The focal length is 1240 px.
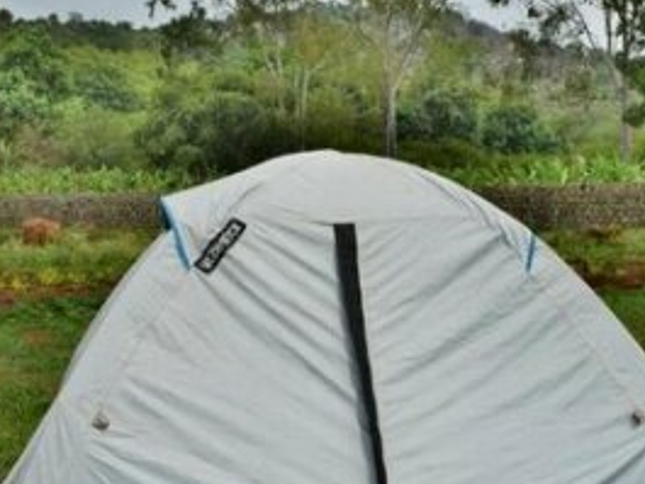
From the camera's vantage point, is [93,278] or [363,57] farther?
[363,57]

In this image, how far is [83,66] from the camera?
5741 centimetres

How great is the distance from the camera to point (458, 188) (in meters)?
4.67

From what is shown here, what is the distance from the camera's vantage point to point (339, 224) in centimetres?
452

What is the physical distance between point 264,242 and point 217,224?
0.58 feet

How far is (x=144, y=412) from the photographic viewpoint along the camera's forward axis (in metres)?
4.27

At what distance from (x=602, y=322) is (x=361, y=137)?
34.0m

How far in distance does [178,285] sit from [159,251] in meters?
0.20

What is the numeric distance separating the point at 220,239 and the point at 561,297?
1256 millimetres

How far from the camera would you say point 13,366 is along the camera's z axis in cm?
1122

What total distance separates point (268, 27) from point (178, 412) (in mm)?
36087

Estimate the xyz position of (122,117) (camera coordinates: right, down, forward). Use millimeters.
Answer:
(-7114, -4413, 44225)

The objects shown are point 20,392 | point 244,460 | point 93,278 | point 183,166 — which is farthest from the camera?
point 183,166

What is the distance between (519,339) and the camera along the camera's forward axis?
4502 mm

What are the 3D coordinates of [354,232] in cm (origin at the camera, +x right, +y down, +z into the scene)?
(11, -3, 451)

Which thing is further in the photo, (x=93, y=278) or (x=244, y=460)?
(x=93, y=278)

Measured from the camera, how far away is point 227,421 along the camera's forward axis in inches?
168

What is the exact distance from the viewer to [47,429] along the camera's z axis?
4.45 meters

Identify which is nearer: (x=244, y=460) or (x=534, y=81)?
(x=244, y=460)

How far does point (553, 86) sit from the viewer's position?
4021 cm

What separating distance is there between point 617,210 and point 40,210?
1256 cm

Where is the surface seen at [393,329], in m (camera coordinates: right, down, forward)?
(0.25, 0.31, 4.44)

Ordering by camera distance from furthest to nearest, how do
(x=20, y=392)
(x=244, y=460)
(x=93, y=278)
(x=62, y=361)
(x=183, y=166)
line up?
(x=183, y=166) → (x=93, y=278) → (x=62, y=361) → (x=20, y=392) → (x=244, y=460)
